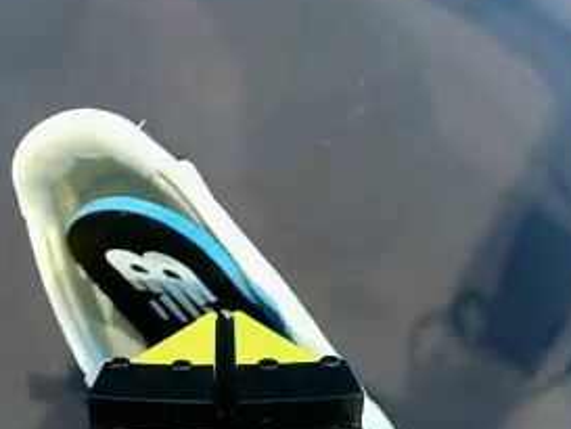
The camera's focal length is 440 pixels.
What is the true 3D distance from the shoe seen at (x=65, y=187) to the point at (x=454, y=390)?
Close to 0.245 m.

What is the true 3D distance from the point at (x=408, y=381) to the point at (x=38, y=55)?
Close to 0.308 m.

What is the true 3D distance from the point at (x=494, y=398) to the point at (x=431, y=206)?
Close to 0.138 m.

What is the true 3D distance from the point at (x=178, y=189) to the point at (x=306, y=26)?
Close to 0.192 m.

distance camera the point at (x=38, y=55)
Close to 0.241 m.

